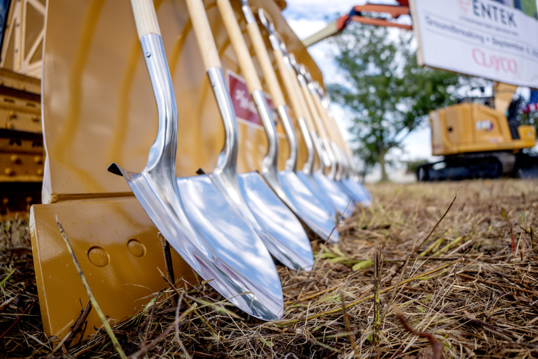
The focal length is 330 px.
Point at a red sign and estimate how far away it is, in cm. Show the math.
Position in the image: (244, 100)
Edge pixels: (227, 72), (261, 125)
Apparent size = sqrt((261 - 227)^2 + (125 - 72)^2) = 63 px
True size ≈ 22.1 cm
Distance from the camera = focal length * true size / apparent size = 330 * 22.1 / 63 = 115.8 cm
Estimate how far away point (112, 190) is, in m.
0.610
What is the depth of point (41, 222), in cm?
46.2
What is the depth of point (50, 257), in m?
0.446
